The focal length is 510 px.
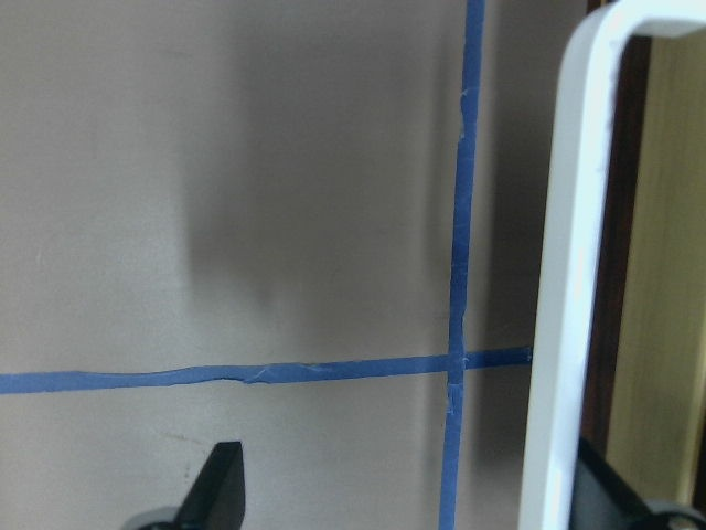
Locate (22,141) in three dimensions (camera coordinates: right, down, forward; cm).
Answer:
(-15.0, -5.6, 22.9)

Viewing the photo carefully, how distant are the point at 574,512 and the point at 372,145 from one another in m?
0.186

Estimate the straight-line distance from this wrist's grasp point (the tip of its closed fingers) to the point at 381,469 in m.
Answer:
0.146

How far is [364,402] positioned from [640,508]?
0.605ft

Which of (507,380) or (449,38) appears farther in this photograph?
(507,380)

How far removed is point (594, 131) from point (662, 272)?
0.061 metres

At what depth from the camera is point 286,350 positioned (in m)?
0.270

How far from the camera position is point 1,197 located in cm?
23.1

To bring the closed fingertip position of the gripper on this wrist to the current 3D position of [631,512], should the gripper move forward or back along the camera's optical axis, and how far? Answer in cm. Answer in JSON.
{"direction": "back", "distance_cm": 5.1}

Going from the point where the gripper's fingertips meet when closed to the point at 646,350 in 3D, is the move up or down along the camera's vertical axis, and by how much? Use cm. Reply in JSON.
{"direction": "up", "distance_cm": 2.8}

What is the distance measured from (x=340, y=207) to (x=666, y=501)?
18.2 cm

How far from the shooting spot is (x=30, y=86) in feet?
0.741

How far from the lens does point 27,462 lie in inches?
9.94

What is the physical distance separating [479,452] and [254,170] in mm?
207

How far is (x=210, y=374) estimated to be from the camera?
0.264m

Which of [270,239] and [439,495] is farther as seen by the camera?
[439,495]

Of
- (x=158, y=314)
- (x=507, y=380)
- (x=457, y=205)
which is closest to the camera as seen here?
(x=158, y=314)

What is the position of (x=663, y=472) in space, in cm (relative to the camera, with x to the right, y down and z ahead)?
(10.4, 6.9, 17.3)

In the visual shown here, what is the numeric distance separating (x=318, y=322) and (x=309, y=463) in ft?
0.263

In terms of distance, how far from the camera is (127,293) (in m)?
0.249

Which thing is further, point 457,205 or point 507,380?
point 507,380

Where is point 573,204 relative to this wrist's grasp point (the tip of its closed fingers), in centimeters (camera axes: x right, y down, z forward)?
(4.9, -7.5, -1.5)

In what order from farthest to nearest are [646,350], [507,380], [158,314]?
1. [507,380]
2. [158,314]
3. [646,350]

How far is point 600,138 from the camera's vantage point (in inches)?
5.69

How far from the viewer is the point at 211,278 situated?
0.840 feet

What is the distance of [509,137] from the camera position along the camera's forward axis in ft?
0.906

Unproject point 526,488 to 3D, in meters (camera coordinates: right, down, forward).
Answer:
(0.052, 0.068, 0.156)
